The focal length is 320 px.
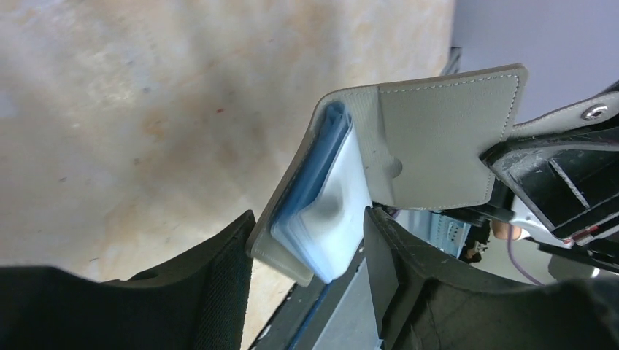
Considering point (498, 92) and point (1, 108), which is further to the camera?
point (498, 92)

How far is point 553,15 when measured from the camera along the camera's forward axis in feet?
1.62

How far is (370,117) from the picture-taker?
0.488 ft

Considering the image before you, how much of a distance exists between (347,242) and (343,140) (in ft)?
0.22

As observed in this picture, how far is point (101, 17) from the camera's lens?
0.377ft

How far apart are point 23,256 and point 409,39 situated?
1.300 feet

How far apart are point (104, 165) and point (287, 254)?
0.09 metres

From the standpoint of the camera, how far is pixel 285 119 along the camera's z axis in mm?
221

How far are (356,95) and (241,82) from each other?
0.241ft

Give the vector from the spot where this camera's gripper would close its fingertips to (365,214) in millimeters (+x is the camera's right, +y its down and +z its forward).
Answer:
(25, 0, 7)

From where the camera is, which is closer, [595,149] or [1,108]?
[1,108]

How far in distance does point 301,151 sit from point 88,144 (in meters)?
0.08

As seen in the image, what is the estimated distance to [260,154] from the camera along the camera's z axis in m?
0.21

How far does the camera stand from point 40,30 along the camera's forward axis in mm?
102

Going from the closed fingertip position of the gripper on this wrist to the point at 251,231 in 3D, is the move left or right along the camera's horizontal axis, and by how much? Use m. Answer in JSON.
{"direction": "left", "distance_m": 0.026}

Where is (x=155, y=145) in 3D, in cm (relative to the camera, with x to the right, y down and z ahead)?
(-7.4, -1.4, 14.6)

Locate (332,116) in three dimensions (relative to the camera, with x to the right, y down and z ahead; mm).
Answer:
(8, -26, 138)

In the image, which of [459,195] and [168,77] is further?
[459,195]

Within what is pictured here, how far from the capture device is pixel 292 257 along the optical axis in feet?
0.49

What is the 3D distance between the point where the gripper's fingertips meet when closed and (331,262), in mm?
38

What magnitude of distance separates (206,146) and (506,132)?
151 mm

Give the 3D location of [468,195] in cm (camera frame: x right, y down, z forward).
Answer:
(9.1, 1.2, 18.5)

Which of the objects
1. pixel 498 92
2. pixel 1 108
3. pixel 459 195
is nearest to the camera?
pixel 1 108

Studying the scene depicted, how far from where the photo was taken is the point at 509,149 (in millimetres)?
154

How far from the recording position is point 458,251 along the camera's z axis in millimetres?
834

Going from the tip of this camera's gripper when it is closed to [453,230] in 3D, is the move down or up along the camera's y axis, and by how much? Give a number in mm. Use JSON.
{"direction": "down", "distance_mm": 119}

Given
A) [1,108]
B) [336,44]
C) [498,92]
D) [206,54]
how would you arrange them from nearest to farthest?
1. [1,108]
2. [498,92]
3. [206,54]
4. [336,44]
